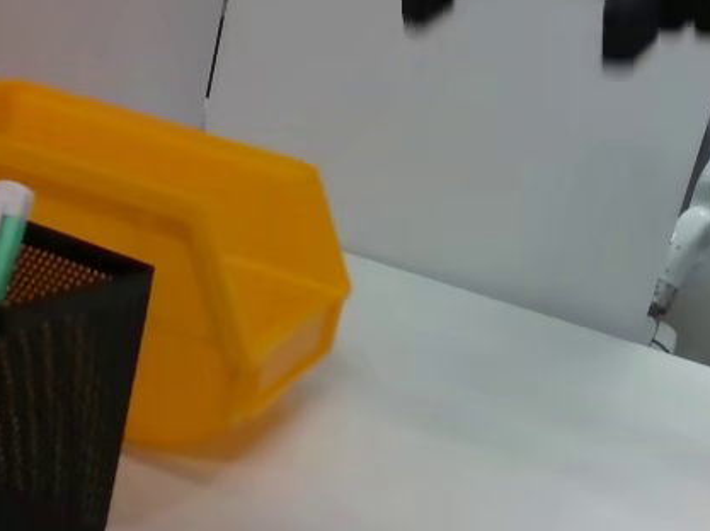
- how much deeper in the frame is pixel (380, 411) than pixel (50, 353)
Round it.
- about 24 centimetres
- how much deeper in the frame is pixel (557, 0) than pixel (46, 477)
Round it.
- about 46 centimetres
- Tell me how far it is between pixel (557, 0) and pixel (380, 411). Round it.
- about 39 centimetres
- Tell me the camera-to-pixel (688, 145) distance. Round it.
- about 79 centimetres
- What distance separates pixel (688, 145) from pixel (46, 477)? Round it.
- about 60 centimetres
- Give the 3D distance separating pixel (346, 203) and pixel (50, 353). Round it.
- about 57 centimetres
